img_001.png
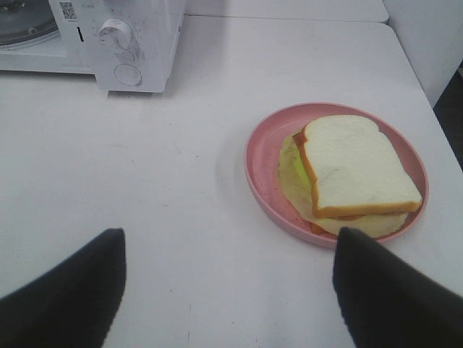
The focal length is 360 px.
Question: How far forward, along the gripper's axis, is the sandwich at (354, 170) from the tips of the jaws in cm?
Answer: 25.3 centimeters

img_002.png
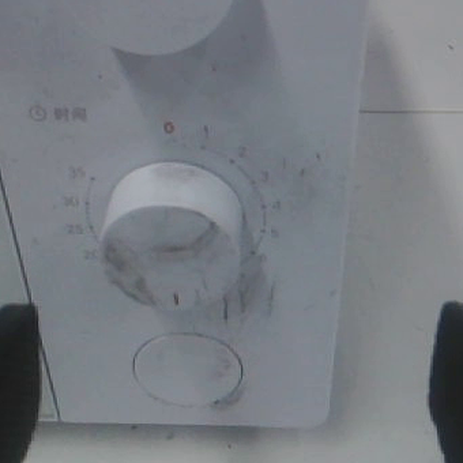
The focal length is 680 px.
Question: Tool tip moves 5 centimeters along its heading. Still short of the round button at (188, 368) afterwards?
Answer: Yes

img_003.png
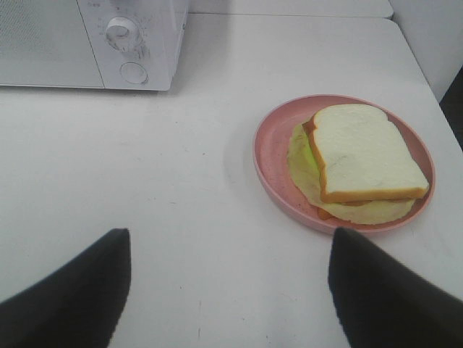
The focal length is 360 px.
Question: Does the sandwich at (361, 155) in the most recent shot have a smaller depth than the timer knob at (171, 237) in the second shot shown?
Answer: No

